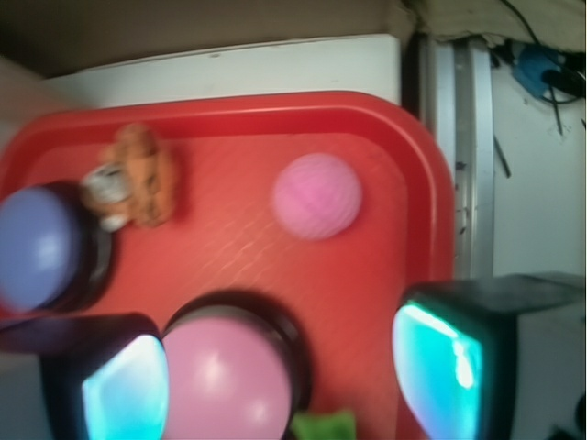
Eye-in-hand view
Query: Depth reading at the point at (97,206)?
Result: 6.5 inches
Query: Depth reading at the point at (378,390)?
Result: 6.0 inches
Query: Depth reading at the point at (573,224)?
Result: 6.3 inches
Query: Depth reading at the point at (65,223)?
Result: 6.4 inches
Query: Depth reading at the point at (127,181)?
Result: 6.3 inches
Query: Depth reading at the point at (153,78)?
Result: 7.9 inches
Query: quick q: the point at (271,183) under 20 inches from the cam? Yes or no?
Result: yes
